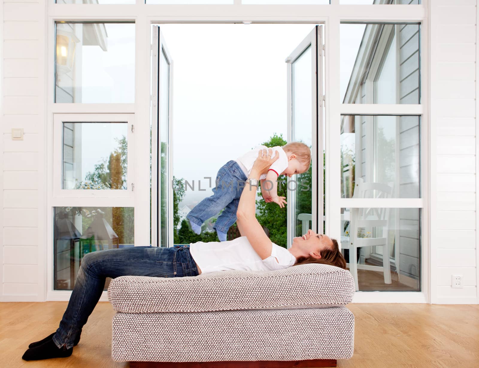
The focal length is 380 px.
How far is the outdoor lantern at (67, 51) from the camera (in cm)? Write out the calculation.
Opposite edges: (66, 24), (66, 72)
Physical size ≈ 40.3 cm
Size in the image = 72 − 24 = 48 px
Depth = focal length × physical size / size in the image = 380 × 40.3 / 48 = 319.0 cm
